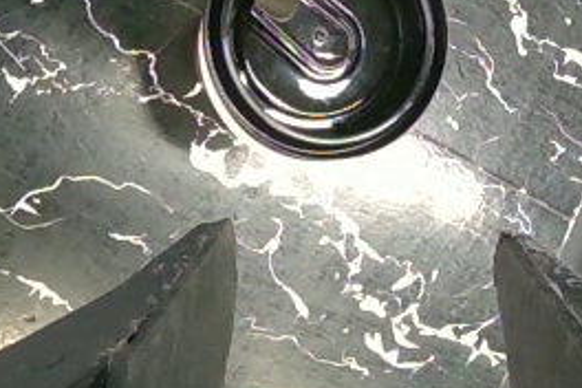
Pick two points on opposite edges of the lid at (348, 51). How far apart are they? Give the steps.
Physical span ~ 8.4 cm
Opposite edges: (206, 21), (441, 71)
Span in the image = sqrt((441 - 206)**2 + (71 - 21)**2) = 240 px
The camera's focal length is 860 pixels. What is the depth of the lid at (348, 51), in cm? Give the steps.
Depth = focal length * physical span / span in the image = 860 * 8.4 / 240 = 30.1 cm
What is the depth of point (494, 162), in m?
0.447
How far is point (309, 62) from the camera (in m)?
0.310
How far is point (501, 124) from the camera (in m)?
0.448
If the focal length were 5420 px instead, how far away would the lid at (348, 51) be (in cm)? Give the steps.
Depth = focal length * physical span / span in the image = 5420 * 8.4 / 240 = 189.7 cm
